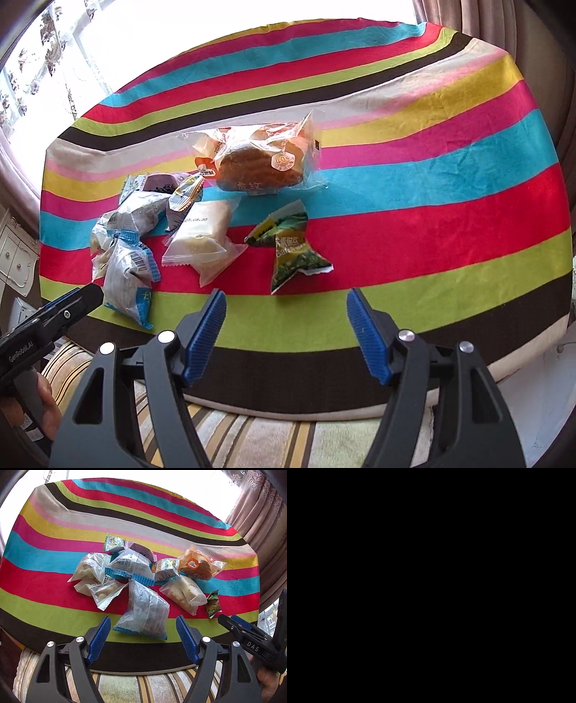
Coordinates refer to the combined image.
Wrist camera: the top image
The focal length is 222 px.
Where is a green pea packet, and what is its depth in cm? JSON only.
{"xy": [288, 249], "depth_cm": 15.1}
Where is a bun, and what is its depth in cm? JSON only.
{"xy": [260, 162], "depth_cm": 17.7}
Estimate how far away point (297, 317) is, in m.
0.152
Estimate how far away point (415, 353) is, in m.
0.061
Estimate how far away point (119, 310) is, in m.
0.159
